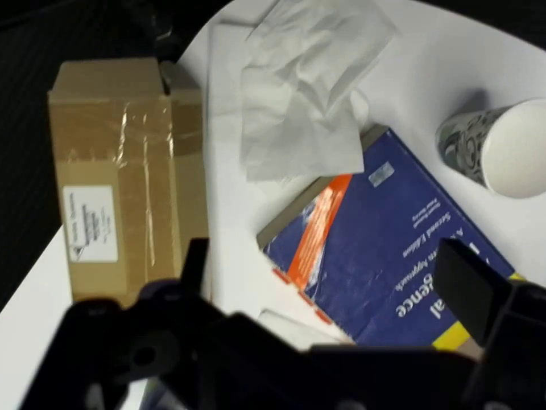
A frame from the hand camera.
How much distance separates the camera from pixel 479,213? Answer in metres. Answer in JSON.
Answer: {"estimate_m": 0.498}
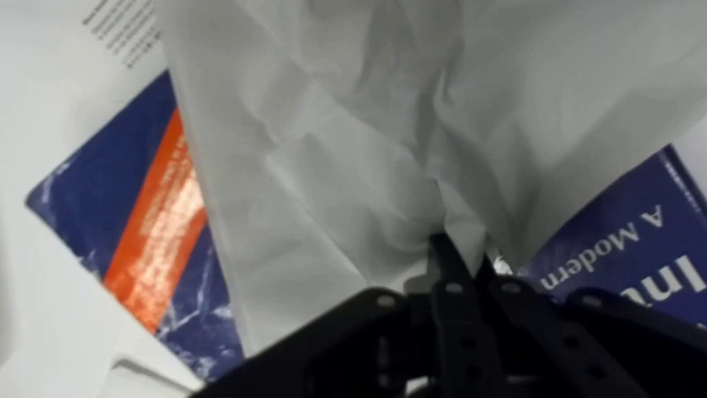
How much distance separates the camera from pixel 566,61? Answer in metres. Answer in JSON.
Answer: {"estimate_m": 0.146}
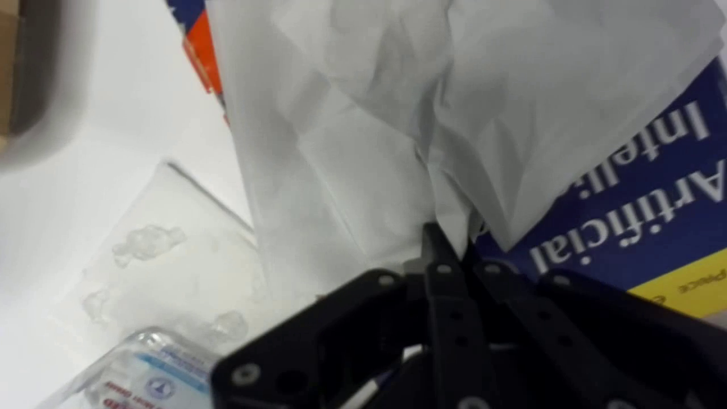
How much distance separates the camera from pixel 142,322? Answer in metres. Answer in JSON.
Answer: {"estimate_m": 0.230}
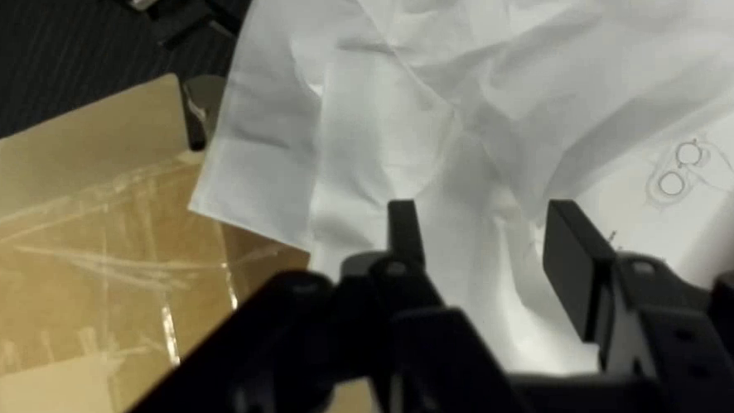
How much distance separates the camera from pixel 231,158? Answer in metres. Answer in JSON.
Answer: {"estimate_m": 0.194}
